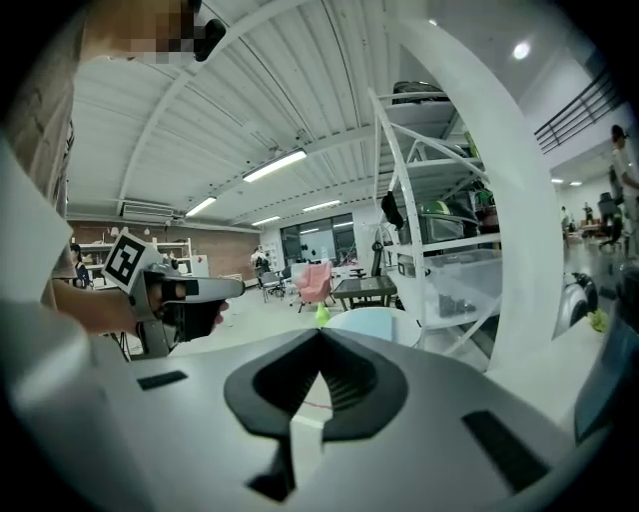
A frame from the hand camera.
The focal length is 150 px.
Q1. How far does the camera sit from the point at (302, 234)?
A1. Roughly 4.707 m

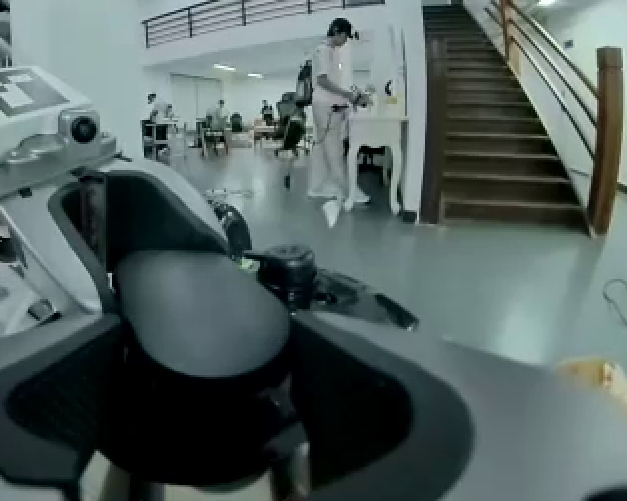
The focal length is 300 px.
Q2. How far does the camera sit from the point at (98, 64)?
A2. Roughly 0.459 m

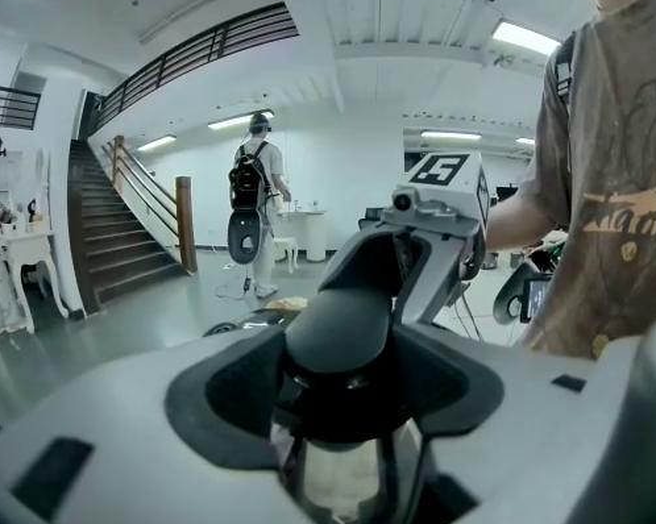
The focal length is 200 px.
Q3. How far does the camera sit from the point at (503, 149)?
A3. Roughly 3.445 m

